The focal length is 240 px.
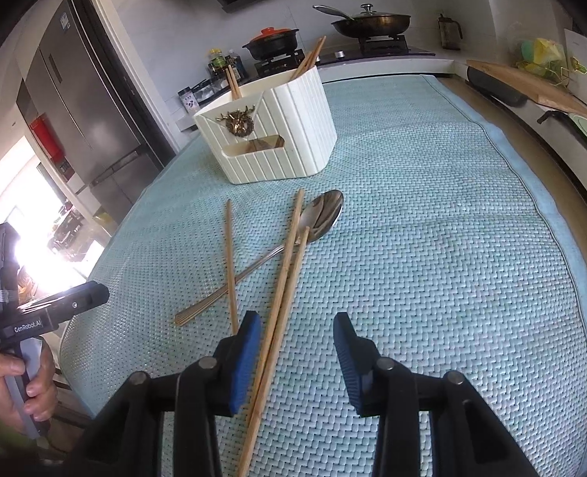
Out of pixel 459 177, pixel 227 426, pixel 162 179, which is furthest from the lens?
pixel 162 179

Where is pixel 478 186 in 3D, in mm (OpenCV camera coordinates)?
(206, -62, 206)

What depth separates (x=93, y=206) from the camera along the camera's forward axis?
191.4 centimetres

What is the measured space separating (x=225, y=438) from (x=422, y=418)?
0.14 meters

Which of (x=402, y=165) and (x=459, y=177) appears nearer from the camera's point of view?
(x=459, y=177)

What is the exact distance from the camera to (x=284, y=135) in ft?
0.87

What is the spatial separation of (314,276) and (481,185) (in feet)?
0.70

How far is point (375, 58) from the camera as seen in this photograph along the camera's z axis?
588 millimetres

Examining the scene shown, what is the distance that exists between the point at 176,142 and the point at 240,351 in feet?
3.29

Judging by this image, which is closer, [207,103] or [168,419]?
[168,419]

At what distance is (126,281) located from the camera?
30.3 centimetres

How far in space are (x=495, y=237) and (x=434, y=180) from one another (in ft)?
0.32

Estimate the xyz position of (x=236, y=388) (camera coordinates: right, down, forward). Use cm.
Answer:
(-1.8, 4.7, 6.4)

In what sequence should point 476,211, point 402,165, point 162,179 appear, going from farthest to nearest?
point 162,179 > point 402,165 > point 476,211

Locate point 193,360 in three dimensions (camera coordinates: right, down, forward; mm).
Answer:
(-89, 106, 179)

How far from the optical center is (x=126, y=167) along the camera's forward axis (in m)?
0.99

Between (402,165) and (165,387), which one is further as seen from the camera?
(402,165)

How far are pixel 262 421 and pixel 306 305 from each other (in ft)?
0.32

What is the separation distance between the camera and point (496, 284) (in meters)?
0.14

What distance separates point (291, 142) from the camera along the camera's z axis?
0.884 ft

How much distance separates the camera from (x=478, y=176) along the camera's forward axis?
214 mm

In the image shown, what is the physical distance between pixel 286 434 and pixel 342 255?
15.3 centimetres

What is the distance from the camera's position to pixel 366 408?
0.188ft
